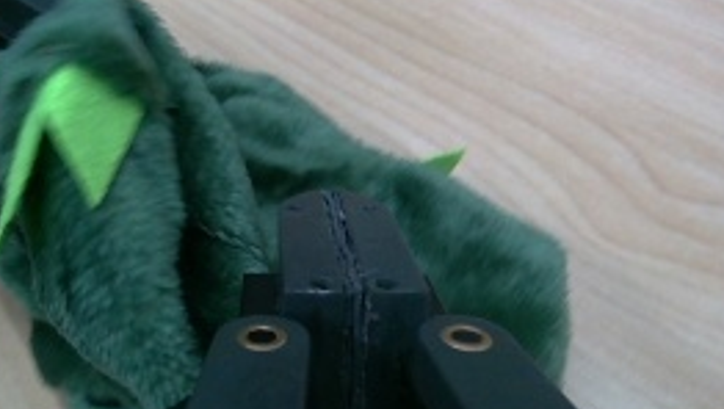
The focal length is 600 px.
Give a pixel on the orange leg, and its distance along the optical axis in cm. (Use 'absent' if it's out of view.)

absent

Give me the depth of the cloth at pixel (150, 241). Answer in cm. (Use 'absent' if it's out of view.)

10.0

What's the camera's distance to the surface at (659, 183), in cm?

19.5

